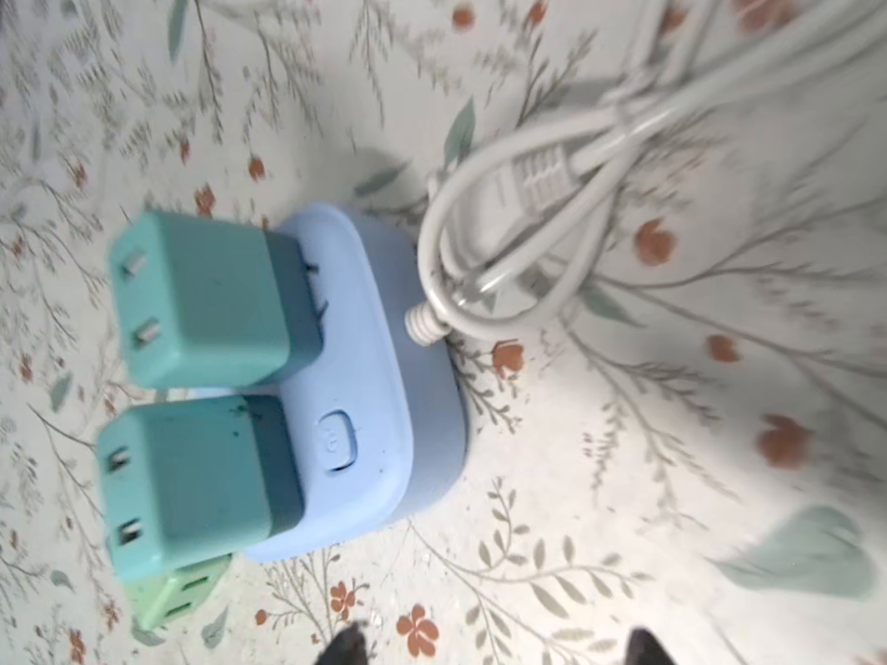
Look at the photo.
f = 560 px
you're the gripper. is the blue socket @ <383, 337> less than 10 cm from your fingertips?
a) Yes
b) No
a)
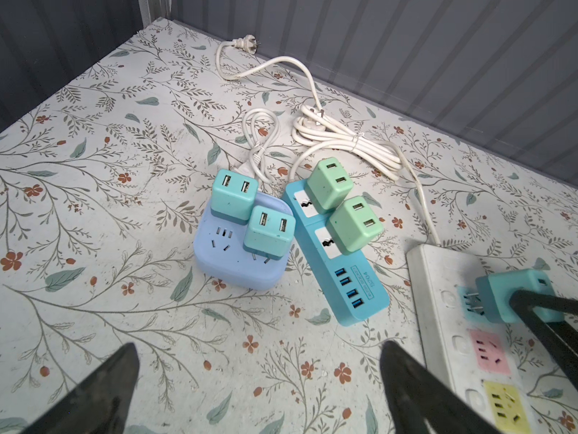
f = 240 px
you're the gripper. is the plug @ <497, 289> less than 40 cm from your fingertips?
a) Yes
b) No
a)
